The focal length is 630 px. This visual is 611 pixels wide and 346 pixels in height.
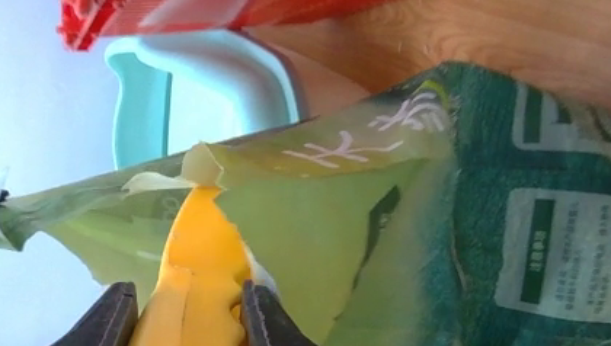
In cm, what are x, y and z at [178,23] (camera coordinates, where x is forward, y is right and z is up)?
(50.6, -10.4, 12.1)

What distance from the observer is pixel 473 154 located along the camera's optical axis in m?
0.23

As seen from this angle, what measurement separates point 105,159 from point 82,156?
0.03 metres

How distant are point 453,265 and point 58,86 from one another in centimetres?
70.9

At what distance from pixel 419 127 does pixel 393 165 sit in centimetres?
2.4

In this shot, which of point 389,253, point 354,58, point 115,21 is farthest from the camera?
point 354,58

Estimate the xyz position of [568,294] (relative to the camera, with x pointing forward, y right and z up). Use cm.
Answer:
(23.3, 8.9, -4.3)

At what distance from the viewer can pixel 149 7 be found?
377 mm

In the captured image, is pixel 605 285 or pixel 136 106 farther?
pixel 136 106

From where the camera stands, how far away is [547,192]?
0.23 metres

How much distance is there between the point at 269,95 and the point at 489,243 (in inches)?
10.17

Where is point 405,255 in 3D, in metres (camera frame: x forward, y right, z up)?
(0.213, 0.032, -0.027)

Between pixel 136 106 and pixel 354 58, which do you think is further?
pixel 136 106

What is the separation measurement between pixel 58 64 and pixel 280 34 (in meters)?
0.30

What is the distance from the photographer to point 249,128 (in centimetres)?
45.3

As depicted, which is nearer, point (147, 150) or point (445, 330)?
point (445, 330)

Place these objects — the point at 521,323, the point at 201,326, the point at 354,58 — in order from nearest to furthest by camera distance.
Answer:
the point at 201,326 < the point at 521,323 < the point at 354,58

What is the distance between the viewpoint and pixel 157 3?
14.55 inches

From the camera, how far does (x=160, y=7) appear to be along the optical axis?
393mm

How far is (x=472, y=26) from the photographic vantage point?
422 millimetres

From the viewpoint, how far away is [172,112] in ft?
2.79

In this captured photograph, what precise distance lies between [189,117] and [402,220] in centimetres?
67.7

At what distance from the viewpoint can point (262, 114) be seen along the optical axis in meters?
0.45
